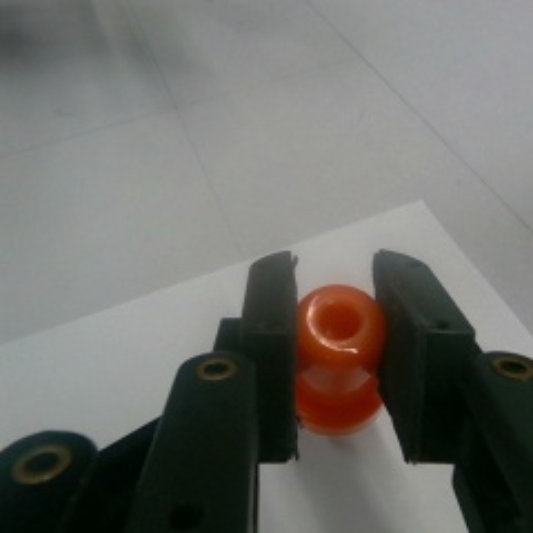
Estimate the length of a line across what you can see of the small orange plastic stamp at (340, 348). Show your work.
Physical size ≈ 3.0 cm
Opposite edges: (338, 434), (343, 285)
Size in the image = √((343 - 338)² + (434 - 285)²) = 149 px
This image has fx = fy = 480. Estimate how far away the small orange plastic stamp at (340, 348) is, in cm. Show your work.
Depth = focal length × physical size / size in the image = 480 × 3.0 / 149 = 9.7 cm
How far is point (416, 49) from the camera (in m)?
0.232
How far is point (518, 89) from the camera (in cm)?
20.7
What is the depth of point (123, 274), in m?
0.160
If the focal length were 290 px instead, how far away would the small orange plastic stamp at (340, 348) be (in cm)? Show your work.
Depth = focal length × physical size / size in the image = 290 × 3.0 / 149 = 5.8 cm
